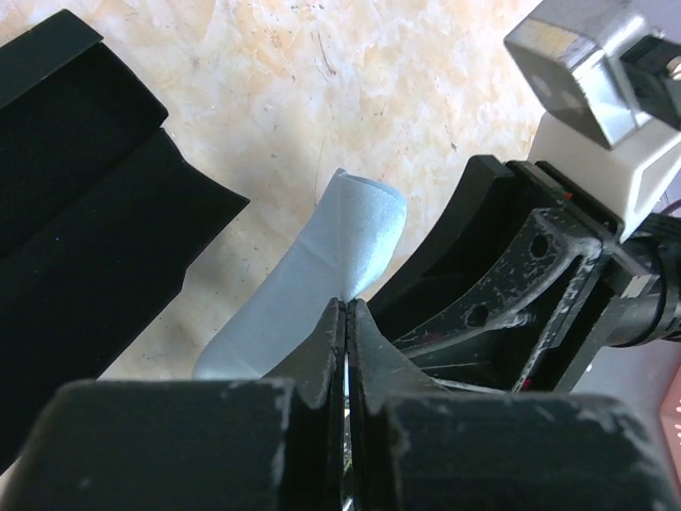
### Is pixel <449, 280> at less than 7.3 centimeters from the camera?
No

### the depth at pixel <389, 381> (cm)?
Approx. 7.8 centimeters

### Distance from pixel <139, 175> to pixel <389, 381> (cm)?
Approx. 16.3 centimeters

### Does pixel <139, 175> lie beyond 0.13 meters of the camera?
Yes

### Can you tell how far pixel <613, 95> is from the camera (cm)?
Approx. 11.8 centimeters

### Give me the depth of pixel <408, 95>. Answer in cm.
Approx. 30.1 centimeters

